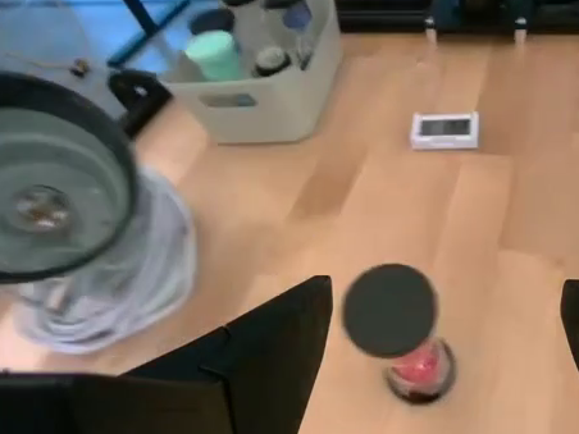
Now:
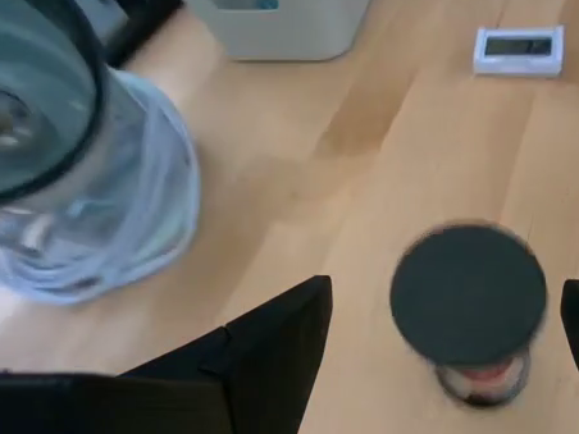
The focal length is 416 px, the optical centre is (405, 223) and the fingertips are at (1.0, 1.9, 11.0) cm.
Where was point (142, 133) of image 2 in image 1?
[150, 211]
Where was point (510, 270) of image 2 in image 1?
[417, 293]
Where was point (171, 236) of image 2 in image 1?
[173, 291]
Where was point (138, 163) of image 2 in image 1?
[147, 234]
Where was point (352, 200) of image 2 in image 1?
[320, 254]
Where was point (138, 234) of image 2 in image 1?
[147, 291]
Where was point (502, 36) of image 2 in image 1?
[433, 120]
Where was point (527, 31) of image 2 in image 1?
[451, 116]
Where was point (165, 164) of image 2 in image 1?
[169, 234]
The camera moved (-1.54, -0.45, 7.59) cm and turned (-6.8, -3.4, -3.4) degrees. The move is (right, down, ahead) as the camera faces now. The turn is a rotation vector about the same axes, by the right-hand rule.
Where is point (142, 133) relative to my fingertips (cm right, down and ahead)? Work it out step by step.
Same point in image 1: (150, 211)
Lens distortion: small
With the camera's turn undone = (150, 211) rotated by (6.8, 3.4, 3.4) degrees = (182, 148)
Parallax in x = 182 - 142 = 40 px
Pixels from centre = 182 - 405 = -223 px
Depth = (focal length · move right - pixels from centre · move ahead) / parallax = (416 · (-1.54) - (-223) · 7.59) / 40 = (-640.64 - (-1692.57)) / 40 = 1051.93 / 40 = 26.3 cm
Right of the camera ≈ -16.9 cm
Down from the camera ≈ -5.7 cm
Offset = (right, down, depth) - fingertips = (-16.9, -5.7, 26.3) - (1.0, 1.9, 11.0) = (-17.9, -7.6, 15.3) cm
Would the fingertips close on that exact spot? no
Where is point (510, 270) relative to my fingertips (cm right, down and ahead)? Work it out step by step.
Same point in image 1: (417, 293)
Lens distortion: small
With the camera's turn undone = (417, 293) rotated by (6.8, 3.4, 3.4) degrees = (439, 244)
Parallax in x = 439 - 510 = -71 px
Pixels from centre = 439 - 405 = 34 px
Depth = (focal length · move right - pixels from centre · move ahead) / parallax = (416 · (-1.54) - 34 · 7.59) / (-71) = (-640.64 - 258.06) / (-71) = -898.7 / (-71) = 12.7 cm
Right of the camera = (x - centre x) · depth / focal length = (510 - 405) · 12.7 / 416 = 3.2 cm
Down from the camera = (y - centre y) · depth / focal length = (270 - 223) · 12.7 / 416 = 1.4 cm
Offset = (right, down, depth) - fingertips = (3.2, 1.4, 12.7) - (1.0, 1.9, 11.0) = (2.2, -0.5, 1.7) cm
Would the fingertips close on that exact spot? no
